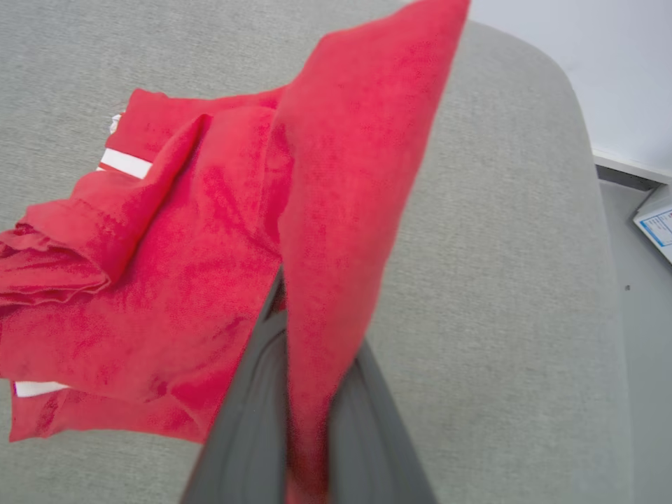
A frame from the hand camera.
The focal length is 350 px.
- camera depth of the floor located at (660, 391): 27.6 inches.
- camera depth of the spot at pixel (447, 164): 10.6 inches.
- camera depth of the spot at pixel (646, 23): 19.5 inches.
